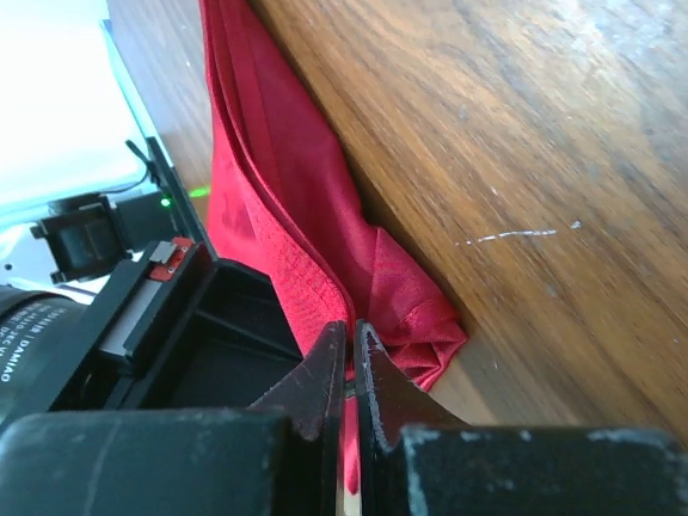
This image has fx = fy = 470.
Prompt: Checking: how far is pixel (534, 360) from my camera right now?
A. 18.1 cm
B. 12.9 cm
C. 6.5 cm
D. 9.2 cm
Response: B

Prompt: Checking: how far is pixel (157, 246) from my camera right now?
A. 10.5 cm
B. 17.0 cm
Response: B

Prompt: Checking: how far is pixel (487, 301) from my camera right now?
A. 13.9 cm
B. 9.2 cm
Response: A

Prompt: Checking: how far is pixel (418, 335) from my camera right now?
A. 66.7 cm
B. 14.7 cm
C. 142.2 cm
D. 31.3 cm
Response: B

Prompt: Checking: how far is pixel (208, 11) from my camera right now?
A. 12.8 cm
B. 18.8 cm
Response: B

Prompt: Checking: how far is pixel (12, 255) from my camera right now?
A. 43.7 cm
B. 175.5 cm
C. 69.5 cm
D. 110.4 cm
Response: A

